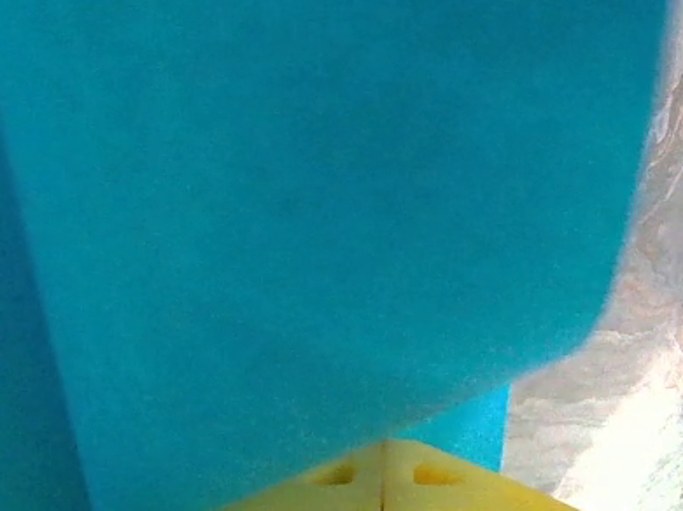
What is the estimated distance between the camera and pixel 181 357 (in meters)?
0.065

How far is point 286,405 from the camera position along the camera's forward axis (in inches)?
2.97

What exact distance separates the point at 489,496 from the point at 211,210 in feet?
0.140

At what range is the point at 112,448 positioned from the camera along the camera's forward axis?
0.207ft

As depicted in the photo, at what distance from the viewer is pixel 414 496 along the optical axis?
7.5 centimetres

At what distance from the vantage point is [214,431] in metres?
0.070

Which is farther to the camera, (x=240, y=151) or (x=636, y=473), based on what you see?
(x=636, y=473)

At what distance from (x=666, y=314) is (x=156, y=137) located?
0.506ft

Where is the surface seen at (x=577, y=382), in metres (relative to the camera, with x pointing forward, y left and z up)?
(0.143, -0.049, -0.026)

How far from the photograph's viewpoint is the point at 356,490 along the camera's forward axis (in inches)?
3.01

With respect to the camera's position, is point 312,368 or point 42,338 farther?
point 312,368

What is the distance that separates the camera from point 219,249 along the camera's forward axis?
0.204 ft

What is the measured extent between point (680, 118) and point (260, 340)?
104mm

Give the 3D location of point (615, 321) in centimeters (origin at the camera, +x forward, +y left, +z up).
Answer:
(14.6, -5.9, -1.4)

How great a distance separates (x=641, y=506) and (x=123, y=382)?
0.714 feet

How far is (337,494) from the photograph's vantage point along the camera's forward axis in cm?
7.6

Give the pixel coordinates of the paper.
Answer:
(323, 116)

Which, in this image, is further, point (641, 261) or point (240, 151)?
point (641, 261)
